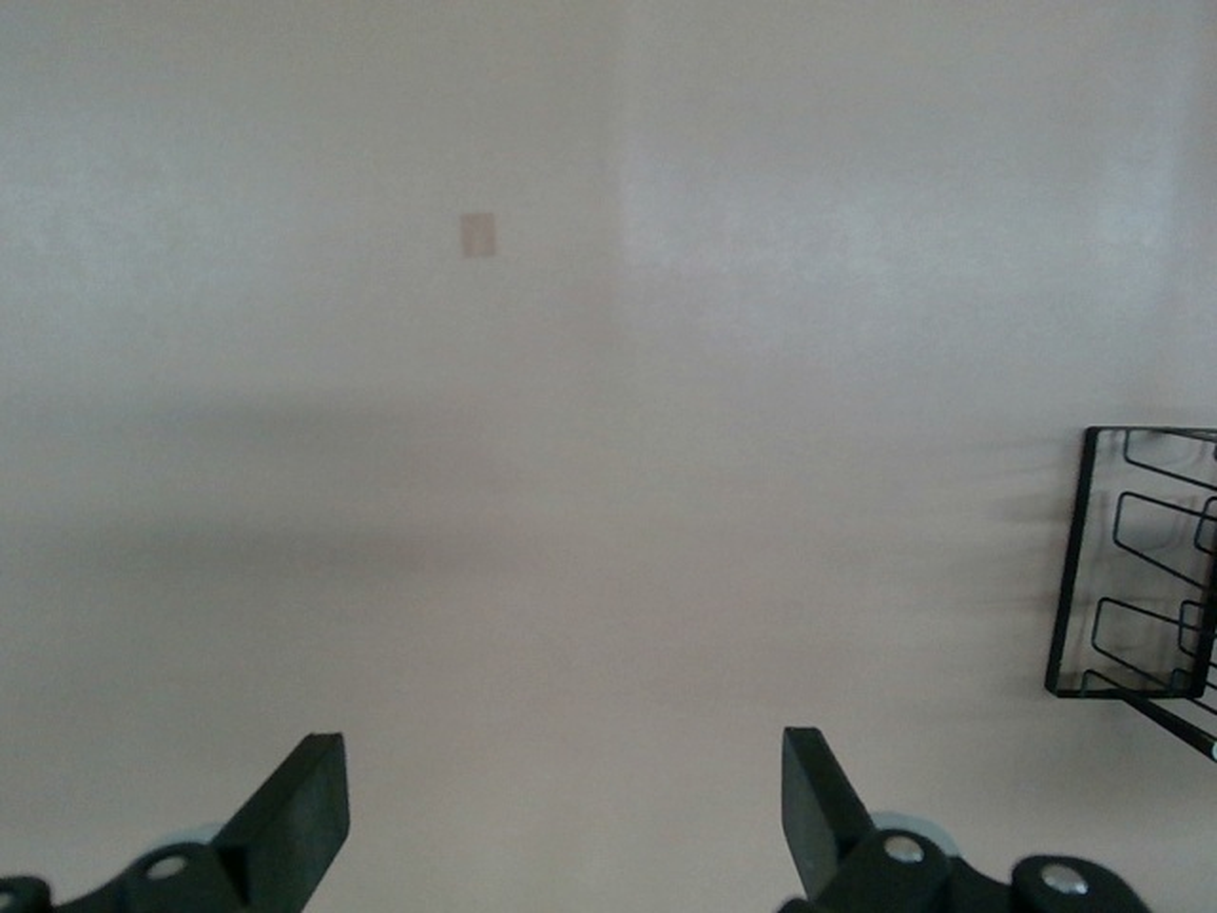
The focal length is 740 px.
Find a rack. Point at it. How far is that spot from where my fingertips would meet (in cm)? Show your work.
Where the fingertips would meet: at (568, 743), depth ≈ 16.4 cm
Rack: at (1134, 632), depth ≈ 60.5 cm
Ahead = object depth - fingertip depth = 60.5 - 16.4 = 44.1 cm
Right of the fingertips ≈ 44.1 cm
Down from the fingertips ≈ 7.7 cm
Total distance = √(ahead² + right² + down²) = √(44.1² + 44.1² + 7.7²) = 62.8 cm
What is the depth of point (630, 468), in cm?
55.3
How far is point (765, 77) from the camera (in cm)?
50.5
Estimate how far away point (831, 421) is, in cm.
55.6
